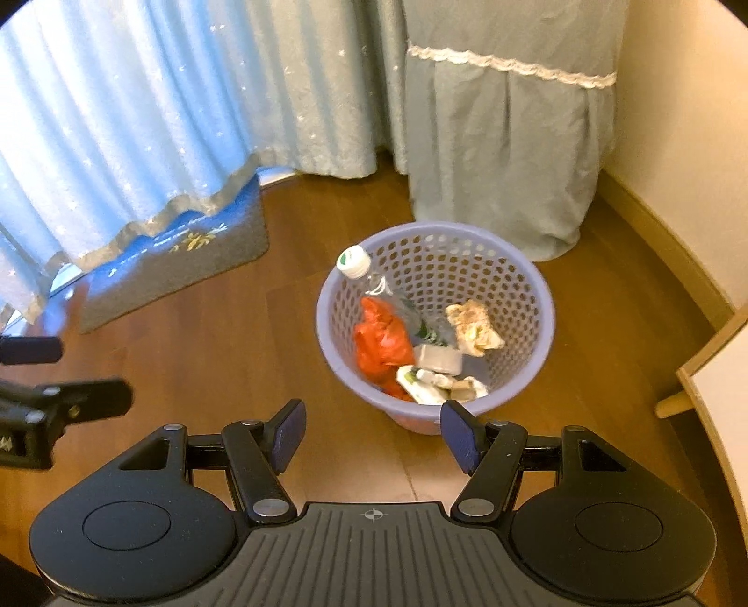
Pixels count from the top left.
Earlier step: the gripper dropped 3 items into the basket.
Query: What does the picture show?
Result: A robot gripper is above a wooden floor, facing a round container with a plastic bottle and other discarded items in it.
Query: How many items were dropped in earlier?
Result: 3 items
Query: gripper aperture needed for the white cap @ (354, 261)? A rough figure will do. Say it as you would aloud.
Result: thirty-three millimetres
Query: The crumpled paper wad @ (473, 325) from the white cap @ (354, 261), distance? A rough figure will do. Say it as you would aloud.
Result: one hundred seventy millimetres
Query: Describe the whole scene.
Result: A light purple basket holding a clear bottle, a crumpled orange-red bag and other rubbish stands on a brown wooden floor. Pale curtains and a grey cloth hang behind it, with a mat at the left and a plain wall at the right. Black gripper parts fill the bottom of the view.
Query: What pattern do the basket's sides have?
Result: The sides are covered in rows of small holes.
